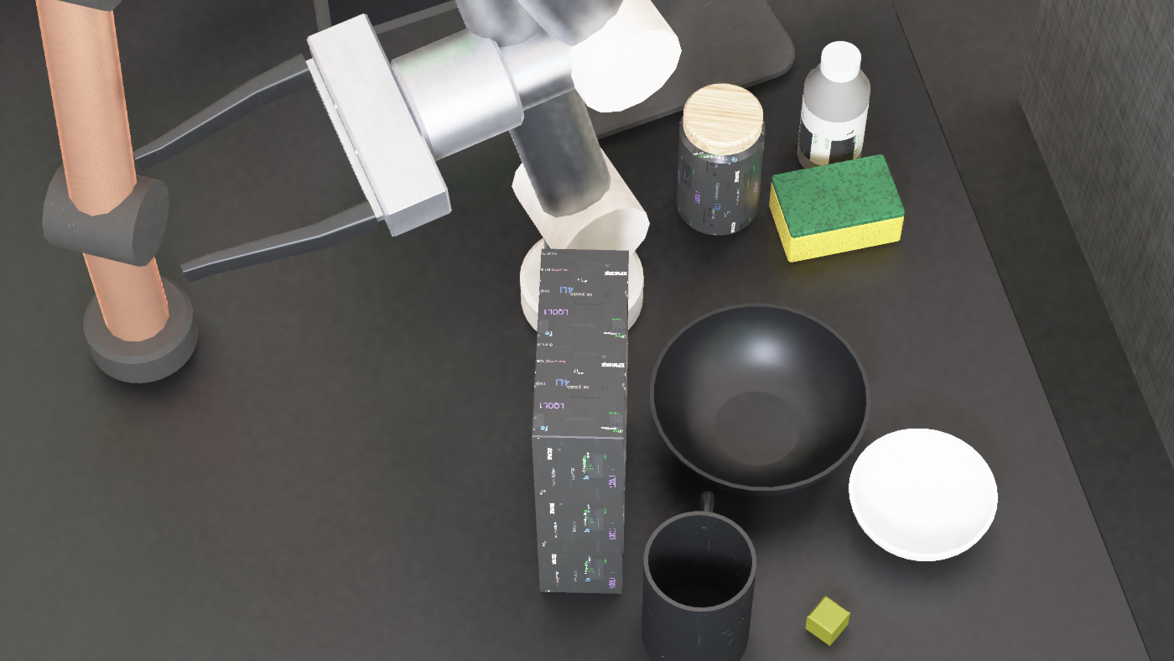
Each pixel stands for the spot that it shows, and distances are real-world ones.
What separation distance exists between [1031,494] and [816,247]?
257 millimetres

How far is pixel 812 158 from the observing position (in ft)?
6.156

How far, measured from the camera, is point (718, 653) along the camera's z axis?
1619mm

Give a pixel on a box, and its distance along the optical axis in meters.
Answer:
(581,419), 1.513 meters

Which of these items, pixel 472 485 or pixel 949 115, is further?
pixel 949 115

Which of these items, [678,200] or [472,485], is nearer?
[472,485]

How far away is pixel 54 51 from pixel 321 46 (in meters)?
0.180

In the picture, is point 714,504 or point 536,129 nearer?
point 536,129

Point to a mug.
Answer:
[698, 577]

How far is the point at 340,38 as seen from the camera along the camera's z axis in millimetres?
1504

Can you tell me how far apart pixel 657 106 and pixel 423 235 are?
22.2 cm

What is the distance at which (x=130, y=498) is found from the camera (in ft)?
5.686

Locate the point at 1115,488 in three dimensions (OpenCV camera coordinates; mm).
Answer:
(543, 162, 2429)

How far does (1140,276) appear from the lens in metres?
2.430

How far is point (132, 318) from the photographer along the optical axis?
1.741 metres

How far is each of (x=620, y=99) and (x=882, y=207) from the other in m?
0.368

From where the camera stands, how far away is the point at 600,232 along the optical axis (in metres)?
1.691

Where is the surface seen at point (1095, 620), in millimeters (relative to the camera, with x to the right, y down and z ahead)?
(360, 205, 1673)

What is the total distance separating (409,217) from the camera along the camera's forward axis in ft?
4.888
